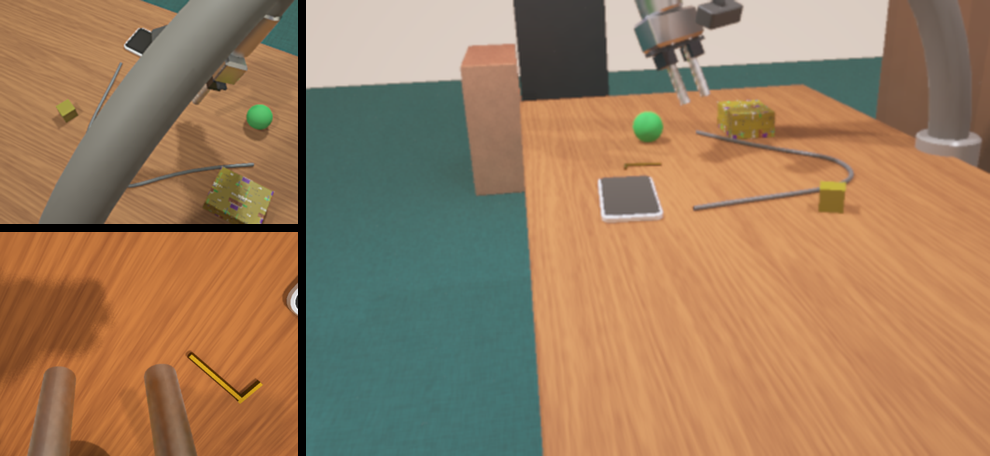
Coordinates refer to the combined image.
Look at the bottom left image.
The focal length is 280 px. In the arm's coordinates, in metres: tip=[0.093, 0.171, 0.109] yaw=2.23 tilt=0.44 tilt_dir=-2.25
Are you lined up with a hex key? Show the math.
Hex key: pixel (222, 381)
Going straight down, the gripper lands at: (121, 324)
Offset right in the picture: about 0.072 m
Offset up in the picture: about -0.041 m
Picture right, in the arm's axes = (cos(yaw), sin(yaw)) = (cos(2.23), sin(2.23)) = (-0.612, 0.790)
Picture up, in the arm's axes = (-sin(yaw), cos(yaw)) = (-0.790, -0.612)
Move = offset right * picture right + offset up * picture up = 0.072 * (-0.612, 0.790) + (-0.041) * (-0.790, -0.612) = (-0.012, 0.082) m
Goal = tip + move = (0.093, 0.171) + (-0.012, 0.082) = (0.081, 0.253) m
Distance to move = sqrt((-0.012)^2 + 0.082^2) = 0.083 m
Lined up (within 0.02 m)? 0.083 >= 0.02, so no
